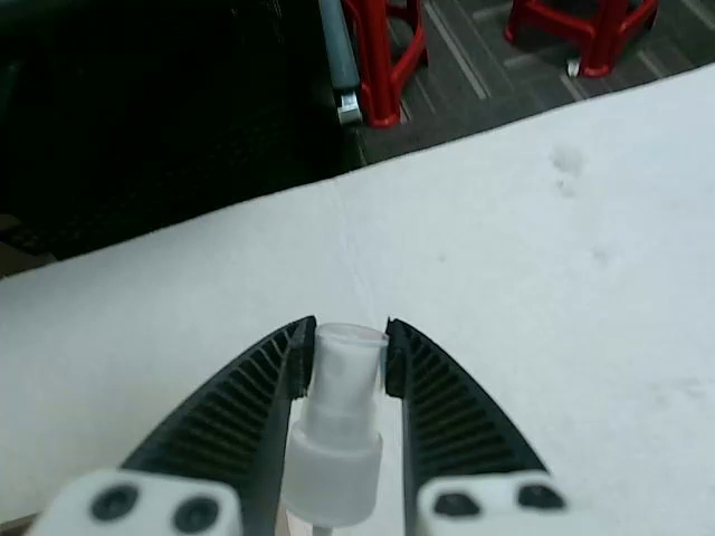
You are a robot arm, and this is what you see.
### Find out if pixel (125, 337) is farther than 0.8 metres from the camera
no

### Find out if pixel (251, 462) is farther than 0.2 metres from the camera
no

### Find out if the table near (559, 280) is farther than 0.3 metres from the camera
yes

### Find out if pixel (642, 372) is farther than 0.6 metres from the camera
no

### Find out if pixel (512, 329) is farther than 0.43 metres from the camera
no

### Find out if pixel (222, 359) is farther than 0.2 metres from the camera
yes

